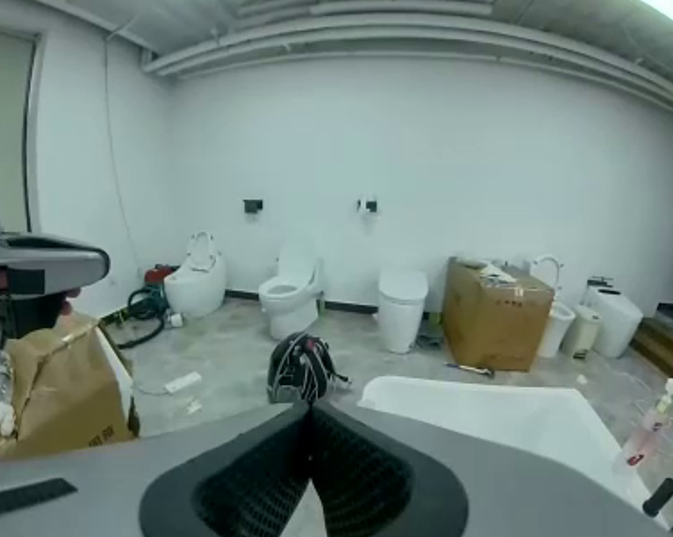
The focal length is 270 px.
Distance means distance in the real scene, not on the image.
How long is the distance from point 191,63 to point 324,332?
2.851 m

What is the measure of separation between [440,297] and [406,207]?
910 millimetres

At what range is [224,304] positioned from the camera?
8.820 ft

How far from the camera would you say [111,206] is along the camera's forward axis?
78.82 inches

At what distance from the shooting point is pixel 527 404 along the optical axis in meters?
0.741

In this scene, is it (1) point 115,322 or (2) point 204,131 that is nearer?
(1) point 115,322

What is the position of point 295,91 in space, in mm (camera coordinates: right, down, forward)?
(-363, -1655, 2251)

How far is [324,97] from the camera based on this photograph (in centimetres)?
222.9

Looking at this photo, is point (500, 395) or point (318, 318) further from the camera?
point (318, 318)

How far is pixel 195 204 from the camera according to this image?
2691mm

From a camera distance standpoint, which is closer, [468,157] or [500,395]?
[500,395]

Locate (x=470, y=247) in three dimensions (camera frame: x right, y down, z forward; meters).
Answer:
(1.227, -0.200, 2.350)

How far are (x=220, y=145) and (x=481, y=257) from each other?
277.4 centimetres

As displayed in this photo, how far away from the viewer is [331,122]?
227.9 cm

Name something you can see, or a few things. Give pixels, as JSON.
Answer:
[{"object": "pink label", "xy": [641, 437]}]

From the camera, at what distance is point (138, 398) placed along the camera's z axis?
1272 mm

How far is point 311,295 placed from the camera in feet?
7.562

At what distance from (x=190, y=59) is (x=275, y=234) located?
193.9 centimetres
